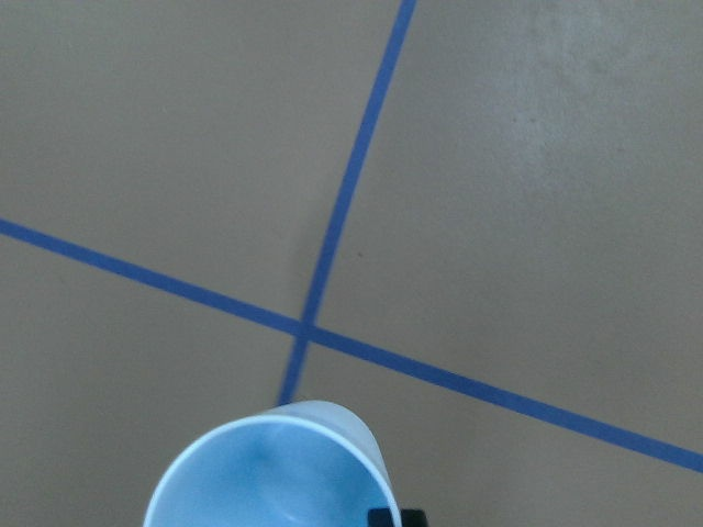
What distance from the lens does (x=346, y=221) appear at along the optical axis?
369mm

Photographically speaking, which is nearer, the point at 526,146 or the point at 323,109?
the point at 526,146

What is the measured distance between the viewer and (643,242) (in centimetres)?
32.2

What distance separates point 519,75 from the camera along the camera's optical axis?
0.35m

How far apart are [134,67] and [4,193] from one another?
0.473ft

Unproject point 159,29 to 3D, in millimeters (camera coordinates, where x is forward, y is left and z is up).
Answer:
(399, 151, 184)

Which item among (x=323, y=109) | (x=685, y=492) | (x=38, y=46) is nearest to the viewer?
(x=685, y=492)

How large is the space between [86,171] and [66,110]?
0.185 ft

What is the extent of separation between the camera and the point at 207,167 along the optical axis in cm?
38.0

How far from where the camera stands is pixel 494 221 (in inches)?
13.56

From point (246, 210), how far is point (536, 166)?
0.676 feet

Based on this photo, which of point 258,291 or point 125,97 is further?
point 125,97

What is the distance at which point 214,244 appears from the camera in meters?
0.37

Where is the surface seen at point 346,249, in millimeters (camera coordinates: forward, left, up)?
(367, 4, 9)

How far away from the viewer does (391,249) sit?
1.178ft

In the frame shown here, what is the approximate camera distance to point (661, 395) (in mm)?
309

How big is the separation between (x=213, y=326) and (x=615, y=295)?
269mm

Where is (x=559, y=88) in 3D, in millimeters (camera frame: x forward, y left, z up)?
(345, -142, 118)

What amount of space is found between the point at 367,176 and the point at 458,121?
0.07 metres

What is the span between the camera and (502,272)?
339mm

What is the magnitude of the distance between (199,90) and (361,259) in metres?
0.18

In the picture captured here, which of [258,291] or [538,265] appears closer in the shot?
[538,265]

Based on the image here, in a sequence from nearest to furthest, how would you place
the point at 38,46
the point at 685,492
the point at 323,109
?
the point at 685,492 → the point at 323,109 → the point at 38,46
